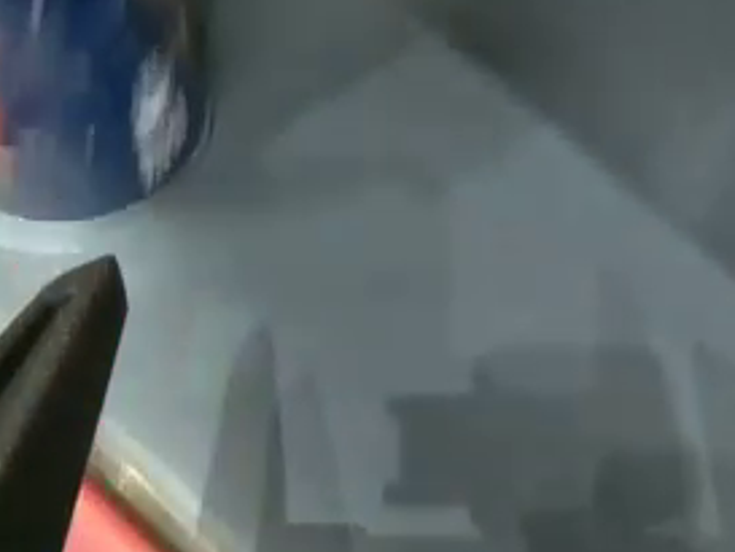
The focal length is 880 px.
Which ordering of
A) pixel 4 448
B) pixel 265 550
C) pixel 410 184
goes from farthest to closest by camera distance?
pixel 410 184 → pixel 265 550 → pixel 4 448

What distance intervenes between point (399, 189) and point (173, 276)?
2.36 inches

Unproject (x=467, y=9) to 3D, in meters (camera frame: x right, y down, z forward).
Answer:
(0.028, -0.075, 0.252)

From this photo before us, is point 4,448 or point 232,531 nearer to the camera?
point 4,448

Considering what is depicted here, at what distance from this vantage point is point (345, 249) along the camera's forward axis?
21.8 cm

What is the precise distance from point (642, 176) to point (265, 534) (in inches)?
5.29

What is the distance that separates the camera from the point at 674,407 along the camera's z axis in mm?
209

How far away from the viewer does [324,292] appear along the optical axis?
21.2cm

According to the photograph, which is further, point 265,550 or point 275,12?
point 275,12

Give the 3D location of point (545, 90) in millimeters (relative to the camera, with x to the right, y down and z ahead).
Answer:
(49, -51, 244)

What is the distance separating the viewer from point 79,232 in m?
0.212

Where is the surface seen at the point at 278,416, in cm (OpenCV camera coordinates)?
(-2.0, 3.2, 19.9)

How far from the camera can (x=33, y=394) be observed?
9.3cm

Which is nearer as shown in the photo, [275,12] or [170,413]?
[170,413]

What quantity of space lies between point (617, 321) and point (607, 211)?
0.101ft

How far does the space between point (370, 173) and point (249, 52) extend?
47 millimetres

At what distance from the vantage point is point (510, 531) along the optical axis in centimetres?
19.3

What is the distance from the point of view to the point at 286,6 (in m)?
0.246

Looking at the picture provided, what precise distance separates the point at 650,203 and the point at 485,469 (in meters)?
0.086

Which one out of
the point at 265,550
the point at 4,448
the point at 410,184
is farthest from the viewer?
the point at 410,184

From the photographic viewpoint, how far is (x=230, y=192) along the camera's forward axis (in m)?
0.221

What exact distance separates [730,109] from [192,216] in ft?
0.497

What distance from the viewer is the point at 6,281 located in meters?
0.206
